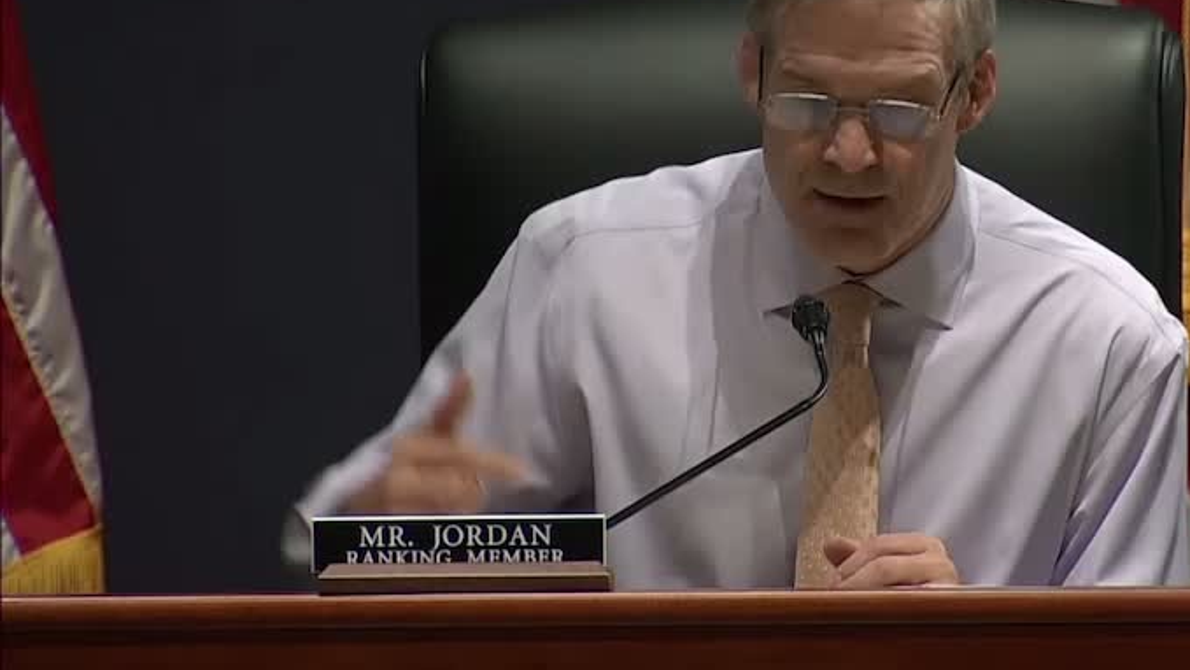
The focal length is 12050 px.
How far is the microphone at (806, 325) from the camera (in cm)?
773.5
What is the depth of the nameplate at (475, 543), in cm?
748.5
